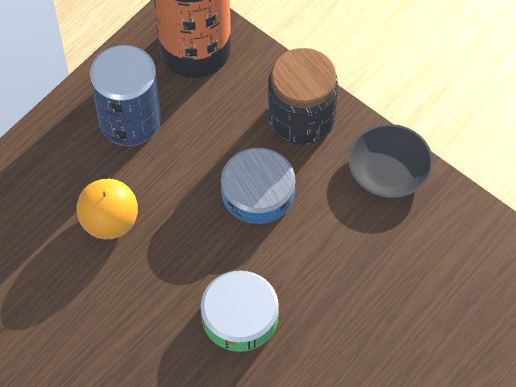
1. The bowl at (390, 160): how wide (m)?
0.10
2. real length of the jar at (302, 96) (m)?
0.12
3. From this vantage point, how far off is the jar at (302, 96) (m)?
1.62
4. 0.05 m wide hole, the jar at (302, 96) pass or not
nope
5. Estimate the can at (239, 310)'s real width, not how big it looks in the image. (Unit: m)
0.08
